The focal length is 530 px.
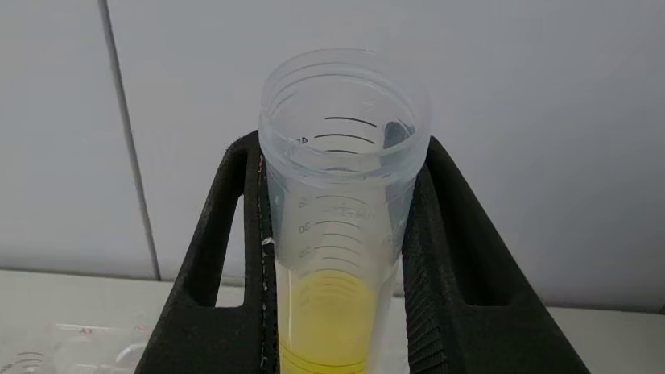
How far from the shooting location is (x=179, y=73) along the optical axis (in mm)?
302

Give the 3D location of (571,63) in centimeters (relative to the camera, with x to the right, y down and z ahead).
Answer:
(13.3, -7.0, 30.3)

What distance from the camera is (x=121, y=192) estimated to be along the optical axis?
357mm

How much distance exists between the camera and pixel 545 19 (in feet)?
0.940

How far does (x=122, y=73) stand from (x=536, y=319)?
0.947 ft

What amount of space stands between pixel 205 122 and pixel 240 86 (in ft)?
0.113

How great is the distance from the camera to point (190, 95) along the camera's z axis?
31.0 cm

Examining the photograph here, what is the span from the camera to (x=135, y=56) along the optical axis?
11.59 inches

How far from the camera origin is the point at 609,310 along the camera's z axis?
0.412 metres

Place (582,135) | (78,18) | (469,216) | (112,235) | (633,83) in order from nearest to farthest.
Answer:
(469,216) → (78,18) → (633,83) → (582,135) → (112,235)

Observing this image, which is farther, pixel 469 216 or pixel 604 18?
pixel 604 18

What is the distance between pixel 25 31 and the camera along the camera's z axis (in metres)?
0.284

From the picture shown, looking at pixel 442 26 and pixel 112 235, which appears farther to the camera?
pixel 112 235

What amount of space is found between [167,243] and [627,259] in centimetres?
33.7

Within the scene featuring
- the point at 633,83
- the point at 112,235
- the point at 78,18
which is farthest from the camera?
the point at 112,235

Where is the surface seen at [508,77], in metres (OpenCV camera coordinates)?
(0.100, -0.063, 0.308)

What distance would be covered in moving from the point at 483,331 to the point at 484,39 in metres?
0.254

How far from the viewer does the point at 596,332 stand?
0.394 meters

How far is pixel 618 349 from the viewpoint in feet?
1.259

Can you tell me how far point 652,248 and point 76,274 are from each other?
0.434 metres

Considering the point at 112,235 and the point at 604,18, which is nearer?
the point at 604,18

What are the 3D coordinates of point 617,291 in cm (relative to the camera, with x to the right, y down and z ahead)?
(21.5, 7.9, 41.8)
